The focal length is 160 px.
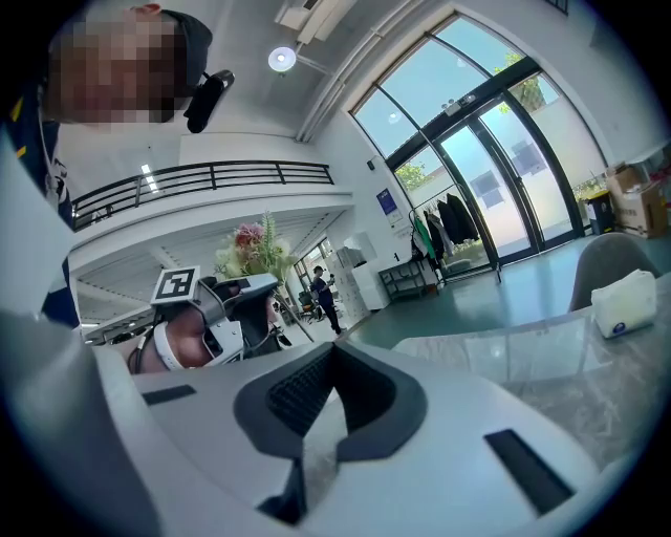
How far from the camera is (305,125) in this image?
3.199 meters

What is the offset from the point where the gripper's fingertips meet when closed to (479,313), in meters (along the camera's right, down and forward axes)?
(1.555, 0.464, 1.218)

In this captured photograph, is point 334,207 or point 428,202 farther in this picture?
point 334,207

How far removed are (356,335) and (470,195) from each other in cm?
304.1

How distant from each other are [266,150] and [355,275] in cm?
347.1

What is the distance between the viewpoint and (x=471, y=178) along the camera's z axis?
1.928 metres

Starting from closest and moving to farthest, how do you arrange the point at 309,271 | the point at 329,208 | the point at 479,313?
the point at 479,313 < the point at 329,208 < the point at 309,271

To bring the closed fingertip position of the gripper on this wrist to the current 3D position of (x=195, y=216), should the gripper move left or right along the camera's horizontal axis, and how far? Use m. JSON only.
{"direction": "left", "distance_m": 1.860}

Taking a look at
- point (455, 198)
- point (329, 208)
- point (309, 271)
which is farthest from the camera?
point (309, 271)

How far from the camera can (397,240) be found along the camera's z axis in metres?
2.970

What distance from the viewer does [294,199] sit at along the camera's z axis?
103.22 inches

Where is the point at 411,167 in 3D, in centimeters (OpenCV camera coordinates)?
(145.3, -187.9, 259.9)

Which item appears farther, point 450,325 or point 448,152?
point 448,152

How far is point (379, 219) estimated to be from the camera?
315.7 cm

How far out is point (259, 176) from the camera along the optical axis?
8.486 ft

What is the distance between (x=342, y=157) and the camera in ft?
10.913

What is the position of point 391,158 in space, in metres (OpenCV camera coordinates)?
(1.117, -2.127, 2.738)

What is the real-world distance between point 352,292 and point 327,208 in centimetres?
201.0

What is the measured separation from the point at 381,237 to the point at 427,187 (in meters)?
1.335

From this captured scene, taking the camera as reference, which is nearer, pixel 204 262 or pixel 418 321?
pixel 418 321

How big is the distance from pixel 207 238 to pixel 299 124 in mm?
3796

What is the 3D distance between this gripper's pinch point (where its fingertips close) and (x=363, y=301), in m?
3.692

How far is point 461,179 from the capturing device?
6.646 ft

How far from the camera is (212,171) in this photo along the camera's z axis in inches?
81.49

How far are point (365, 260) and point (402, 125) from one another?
2892 mm

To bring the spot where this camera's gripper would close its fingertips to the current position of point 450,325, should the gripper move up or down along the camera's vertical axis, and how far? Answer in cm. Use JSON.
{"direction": "down", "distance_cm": 60.7}

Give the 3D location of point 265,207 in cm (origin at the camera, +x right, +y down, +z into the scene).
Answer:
(-109.5, -90.7, 228.7)
